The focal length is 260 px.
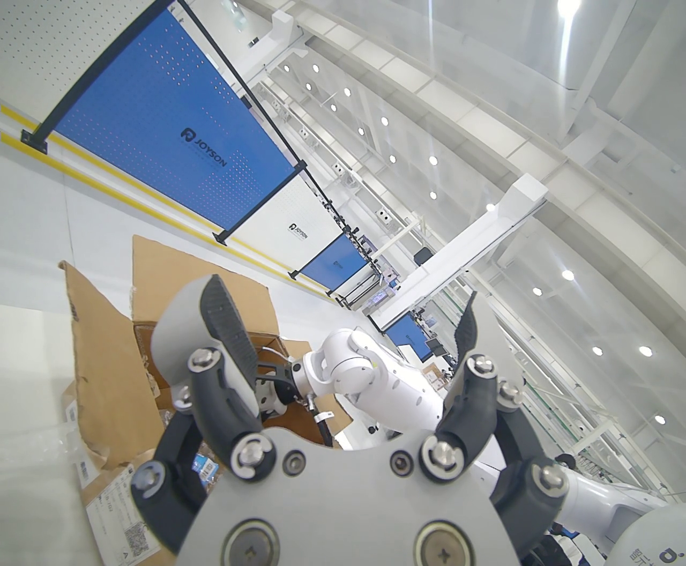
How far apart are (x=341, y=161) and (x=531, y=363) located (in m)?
10.562

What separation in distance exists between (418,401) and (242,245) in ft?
9.483

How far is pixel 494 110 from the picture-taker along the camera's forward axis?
22.653 feet

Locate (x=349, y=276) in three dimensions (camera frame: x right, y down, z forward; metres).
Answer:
(-0.005, -0.125, 4.990)

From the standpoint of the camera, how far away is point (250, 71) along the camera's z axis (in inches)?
376.81

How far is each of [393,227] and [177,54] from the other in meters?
9.087

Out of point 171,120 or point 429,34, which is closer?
point 171,120

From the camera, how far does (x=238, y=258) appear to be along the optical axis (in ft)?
9.008

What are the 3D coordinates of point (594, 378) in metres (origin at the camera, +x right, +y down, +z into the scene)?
(8.114, 3.189, 7.981)

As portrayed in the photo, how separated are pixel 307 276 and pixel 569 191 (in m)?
6.808

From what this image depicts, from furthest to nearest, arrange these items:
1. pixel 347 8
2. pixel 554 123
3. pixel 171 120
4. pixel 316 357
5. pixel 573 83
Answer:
pixel 347 8, pixel 554 123, pixel 573 83, pixel 171 120, pixel 316 357

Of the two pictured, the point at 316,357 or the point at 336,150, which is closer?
the point at 316,357

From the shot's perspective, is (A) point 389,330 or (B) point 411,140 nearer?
(A) point 389,330

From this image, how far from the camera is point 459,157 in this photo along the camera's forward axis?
8.137 metres

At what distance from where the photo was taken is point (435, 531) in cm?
6.6

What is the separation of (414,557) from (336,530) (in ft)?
0.069

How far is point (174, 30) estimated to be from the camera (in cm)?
130.4

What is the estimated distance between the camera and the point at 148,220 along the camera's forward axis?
178.0 centimetres

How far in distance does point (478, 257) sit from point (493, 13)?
5932mm

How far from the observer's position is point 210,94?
1652 mm

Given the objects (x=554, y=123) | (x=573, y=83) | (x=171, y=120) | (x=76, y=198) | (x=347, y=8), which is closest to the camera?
(x=76, y=198)

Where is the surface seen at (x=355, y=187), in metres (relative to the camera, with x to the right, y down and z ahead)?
(0.219, -3.882, 10.388)

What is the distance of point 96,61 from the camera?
1.224m
